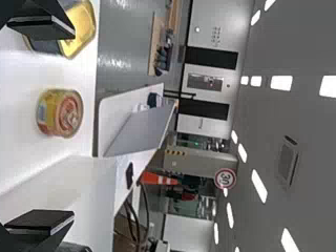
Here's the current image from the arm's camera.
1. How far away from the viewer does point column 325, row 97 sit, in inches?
118.7 inches
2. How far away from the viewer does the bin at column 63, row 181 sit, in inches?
13.9 inches
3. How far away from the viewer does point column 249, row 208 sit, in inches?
236.5 inches
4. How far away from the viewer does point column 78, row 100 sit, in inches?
15.2 inches
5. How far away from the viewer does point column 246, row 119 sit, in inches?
325.7 inches
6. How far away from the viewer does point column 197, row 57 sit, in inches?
436.1 inches
